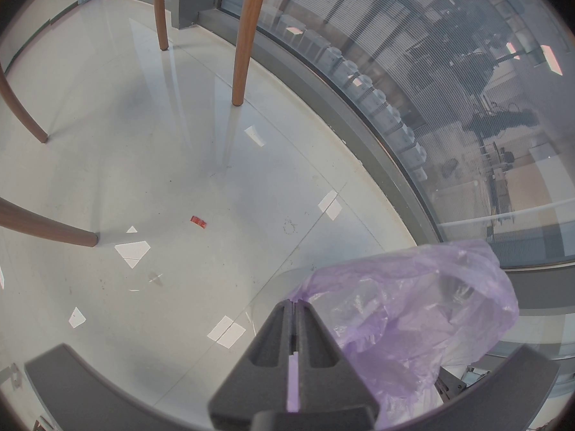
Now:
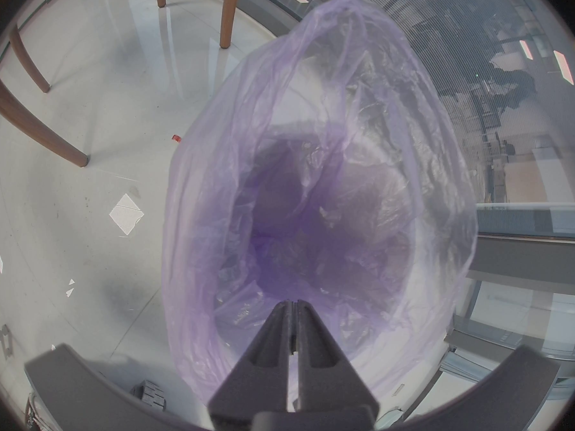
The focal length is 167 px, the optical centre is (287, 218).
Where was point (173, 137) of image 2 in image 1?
[192, 219]
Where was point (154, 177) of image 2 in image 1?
[176, 265]
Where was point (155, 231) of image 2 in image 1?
[183, 319]
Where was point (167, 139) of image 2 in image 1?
[186, 221]
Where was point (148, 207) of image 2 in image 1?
[173, 296]
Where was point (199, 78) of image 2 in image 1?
[213, 145]
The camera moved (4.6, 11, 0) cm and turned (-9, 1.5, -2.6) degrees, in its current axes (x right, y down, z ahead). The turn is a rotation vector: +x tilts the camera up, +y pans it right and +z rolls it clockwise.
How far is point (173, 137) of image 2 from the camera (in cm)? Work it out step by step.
Same point in image 1: (192, 219)
Lens distortion: too large to triangulate
Depth ≈ 26.8 cm
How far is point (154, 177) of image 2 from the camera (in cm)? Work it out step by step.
Same point in image 1: (176, 265)
Lens distortion: too large to triangulate
Depth ≈ 26.0 cm
